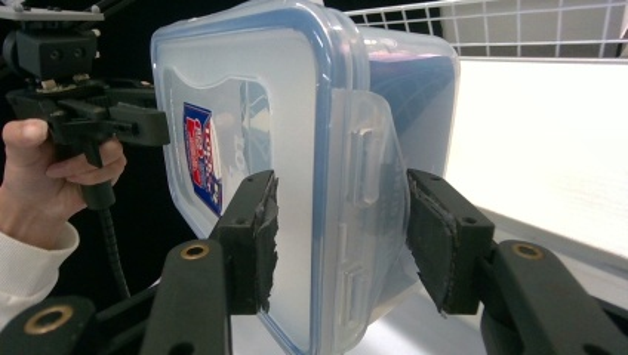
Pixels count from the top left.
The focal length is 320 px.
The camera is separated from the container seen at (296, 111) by 0.09 m.
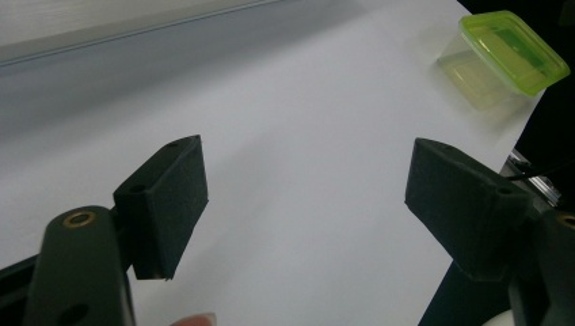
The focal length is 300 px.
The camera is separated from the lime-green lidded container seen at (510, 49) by 0.32 m.
